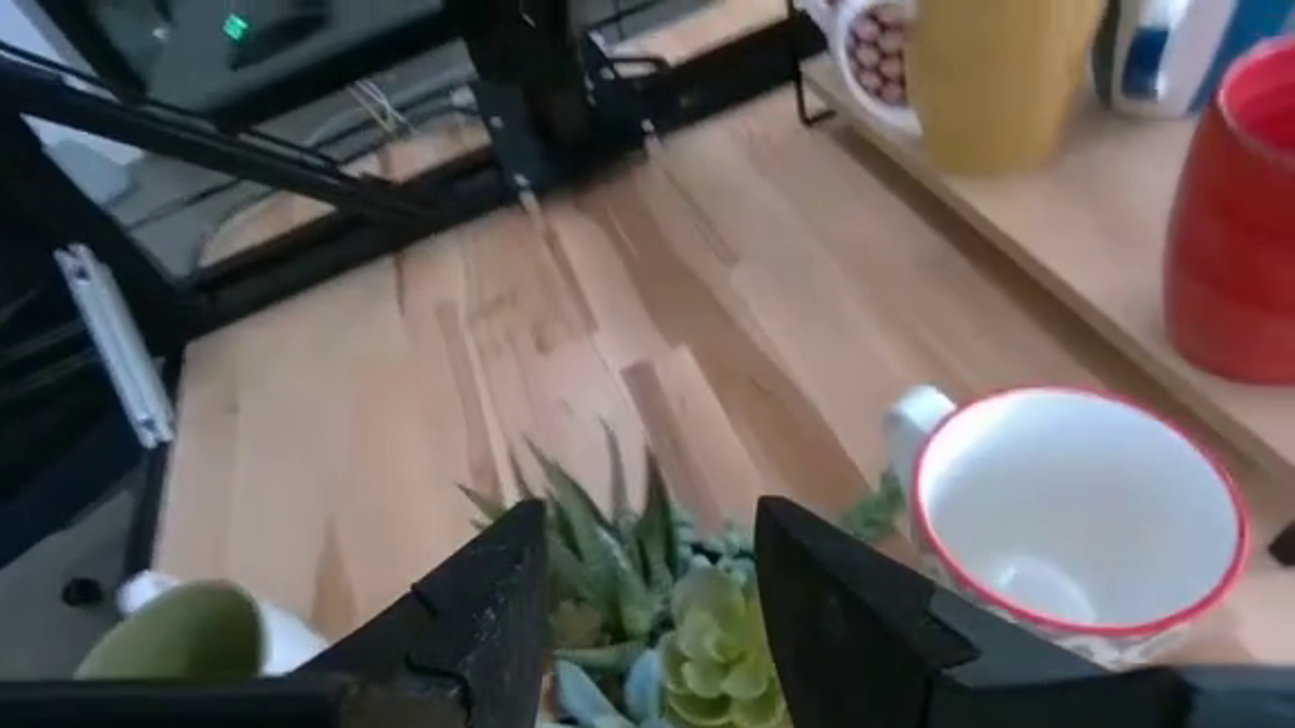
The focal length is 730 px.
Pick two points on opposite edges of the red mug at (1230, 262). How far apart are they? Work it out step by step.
True size ≈ 11.2 cm
Opposite edges: (1230, 72), (1230, 377)
Size in the image = 377 - 72 = 305 px
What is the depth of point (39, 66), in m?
0.47
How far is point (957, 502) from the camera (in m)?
0.25
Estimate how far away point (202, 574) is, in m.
0.43
